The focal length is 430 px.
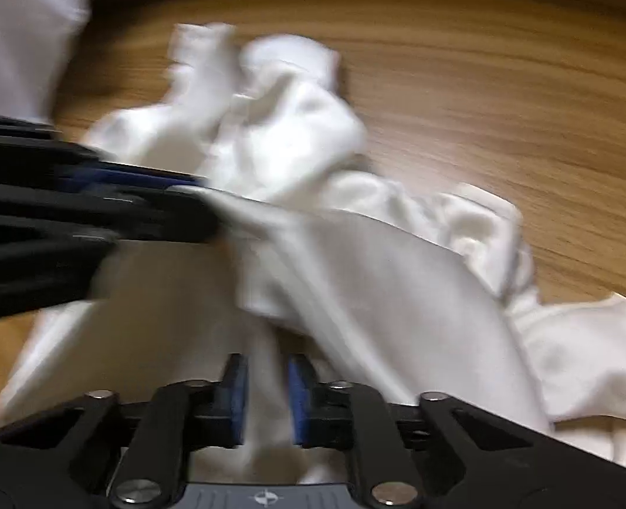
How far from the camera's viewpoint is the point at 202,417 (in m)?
0.08

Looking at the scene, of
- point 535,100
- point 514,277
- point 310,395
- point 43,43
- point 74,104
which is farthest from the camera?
point 74,104

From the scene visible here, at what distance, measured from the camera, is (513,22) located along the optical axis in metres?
0.33

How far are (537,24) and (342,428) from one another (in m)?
0.39

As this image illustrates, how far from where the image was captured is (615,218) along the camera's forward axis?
238 millimetres

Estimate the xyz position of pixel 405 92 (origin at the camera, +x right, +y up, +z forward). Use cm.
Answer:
(7.7, 13.0, 33.2)

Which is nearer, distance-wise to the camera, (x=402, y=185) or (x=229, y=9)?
(x=402, y=185)

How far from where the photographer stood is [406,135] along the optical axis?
0.31 m

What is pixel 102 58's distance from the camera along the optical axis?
52.7cm

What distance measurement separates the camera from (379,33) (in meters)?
0.37

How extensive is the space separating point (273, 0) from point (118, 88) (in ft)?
0.71

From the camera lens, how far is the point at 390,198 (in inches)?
10.27

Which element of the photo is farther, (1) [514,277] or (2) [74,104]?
(2) [74,104]

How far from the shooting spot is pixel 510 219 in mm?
241

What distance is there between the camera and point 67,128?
471mm

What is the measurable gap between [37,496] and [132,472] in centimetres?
1.6

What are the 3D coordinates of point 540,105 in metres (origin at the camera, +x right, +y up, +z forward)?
(0.177, 0.114, 0.290)

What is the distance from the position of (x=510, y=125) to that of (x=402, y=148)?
0.09m

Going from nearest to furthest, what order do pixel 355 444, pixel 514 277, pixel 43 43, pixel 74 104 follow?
pixel 355 444
pixel 514 277
pixel 43 43
pixel 74 104

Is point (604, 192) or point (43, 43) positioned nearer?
point (604, 192)

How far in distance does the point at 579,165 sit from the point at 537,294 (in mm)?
106

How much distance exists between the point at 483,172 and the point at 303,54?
186 mm

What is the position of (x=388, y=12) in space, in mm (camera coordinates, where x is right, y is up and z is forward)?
(80, 238, 381)
